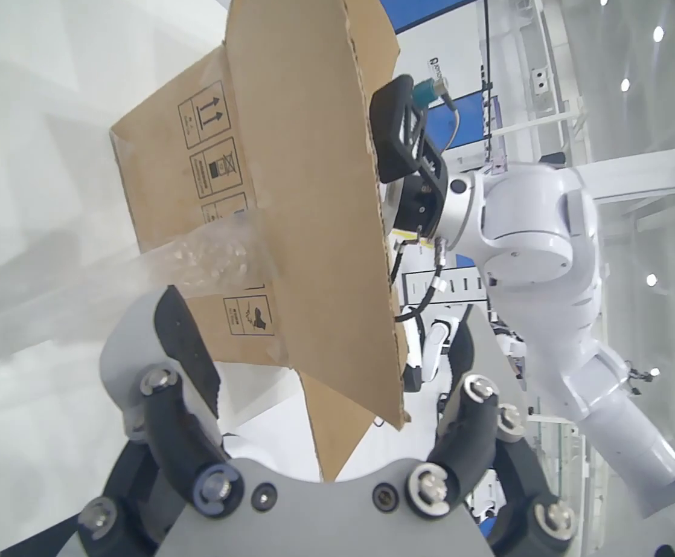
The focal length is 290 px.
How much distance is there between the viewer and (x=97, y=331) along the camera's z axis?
0.241 m

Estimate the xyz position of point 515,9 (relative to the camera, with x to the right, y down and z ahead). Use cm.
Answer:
(280.7, -426.2, 444.8)

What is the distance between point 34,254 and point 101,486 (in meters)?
0.205

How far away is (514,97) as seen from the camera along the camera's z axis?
16.835 feet

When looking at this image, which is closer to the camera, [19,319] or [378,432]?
[19,319]

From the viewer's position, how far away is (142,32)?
11.92 inches

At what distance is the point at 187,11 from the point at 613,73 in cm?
755.5

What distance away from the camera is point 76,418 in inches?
8.57

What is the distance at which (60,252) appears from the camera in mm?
223

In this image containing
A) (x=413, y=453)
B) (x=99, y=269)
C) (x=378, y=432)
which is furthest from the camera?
(x=413, y=453)

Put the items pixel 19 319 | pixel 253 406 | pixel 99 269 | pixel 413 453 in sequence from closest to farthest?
pixel 19 319 < pixel 99 269 < pixel 253 406 < pixel 413 453

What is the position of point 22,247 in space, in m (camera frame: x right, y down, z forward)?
(-0.241, -0.025, 0.201)

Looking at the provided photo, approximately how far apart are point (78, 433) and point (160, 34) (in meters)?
0.427

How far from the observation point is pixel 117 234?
0.261 metres

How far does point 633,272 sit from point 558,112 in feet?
11.457

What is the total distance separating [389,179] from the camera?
8.42 inches

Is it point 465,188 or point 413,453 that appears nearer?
point 465,188

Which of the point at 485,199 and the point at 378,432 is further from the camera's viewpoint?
the point at 378,432

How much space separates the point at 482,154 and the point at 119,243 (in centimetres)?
597.4

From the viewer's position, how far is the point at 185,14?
35.5 cm

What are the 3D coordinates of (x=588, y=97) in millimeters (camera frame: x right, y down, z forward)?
(4556, -3304, 5124)

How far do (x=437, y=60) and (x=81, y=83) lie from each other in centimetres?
363.3

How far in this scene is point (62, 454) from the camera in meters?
0.204
